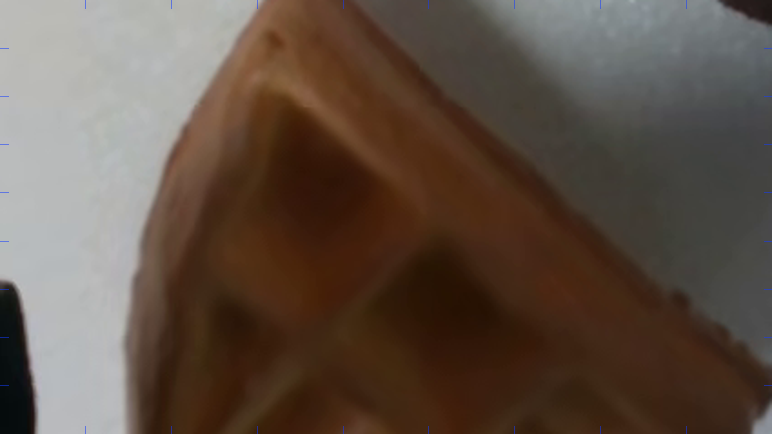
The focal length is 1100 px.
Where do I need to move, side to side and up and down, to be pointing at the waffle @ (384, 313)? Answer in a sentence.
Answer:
To line the gripper up with the waffle @ (384, 313), it should move 0.8 cm to the left and 0.7 cm up.
